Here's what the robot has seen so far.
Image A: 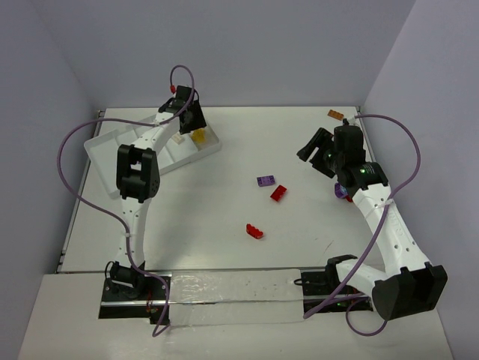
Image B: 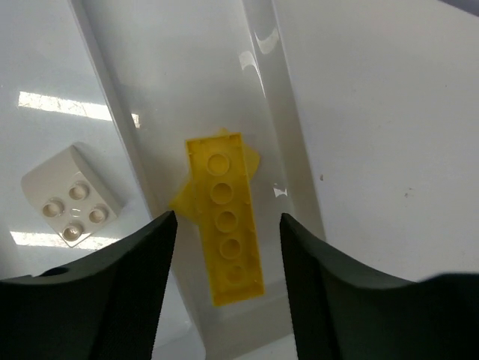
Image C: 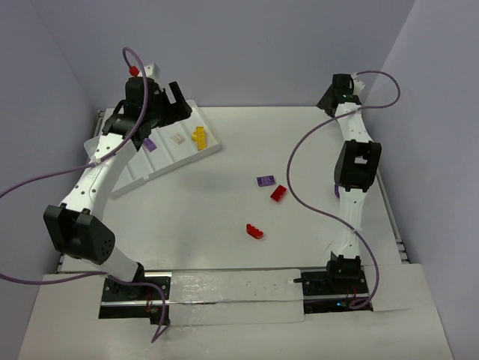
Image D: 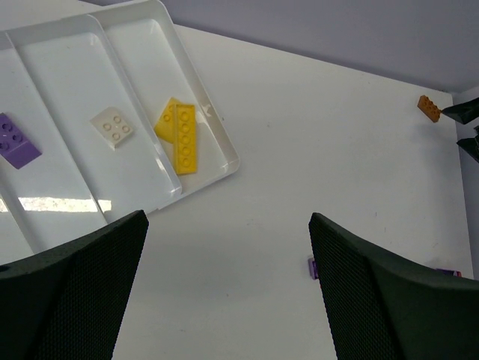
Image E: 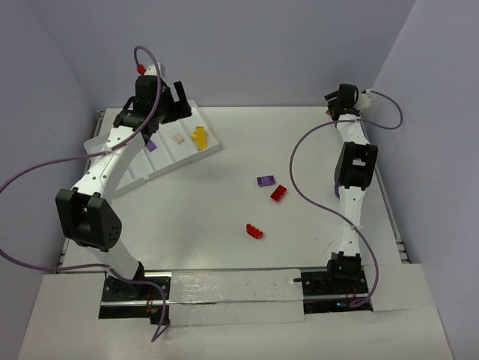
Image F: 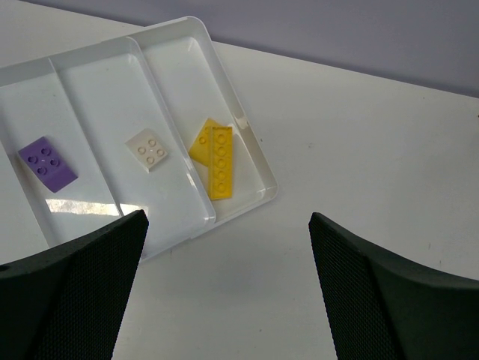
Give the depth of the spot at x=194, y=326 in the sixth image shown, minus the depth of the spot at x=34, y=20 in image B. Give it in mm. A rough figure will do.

224 mm

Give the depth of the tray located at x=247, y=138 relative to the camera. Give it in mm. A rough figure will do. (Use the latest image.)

about 417 mm

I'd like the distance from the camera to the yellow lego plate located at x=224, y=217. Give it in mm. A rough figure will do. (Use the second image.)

about 163 mm

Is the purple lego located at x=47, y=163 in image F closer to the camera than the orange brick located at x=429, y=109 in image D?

yes

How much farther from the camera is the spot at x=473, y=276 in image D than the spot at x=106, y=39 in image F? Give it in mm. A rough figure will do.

290 mm

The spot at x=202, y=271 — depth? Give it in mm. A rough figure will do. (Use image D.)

about 422 mm

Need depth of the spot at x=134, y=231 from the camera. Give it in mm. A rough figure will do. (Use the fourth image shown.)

about 134 mm

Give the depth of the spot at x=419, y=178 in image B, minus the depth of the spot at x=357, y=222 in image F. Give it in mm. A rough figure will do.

-230 mm

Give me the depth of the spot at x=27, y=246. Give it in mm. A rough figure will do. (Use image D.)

about 339 mm

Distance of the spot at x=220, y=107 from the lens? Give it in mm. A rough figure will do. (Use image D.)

about 465 mm

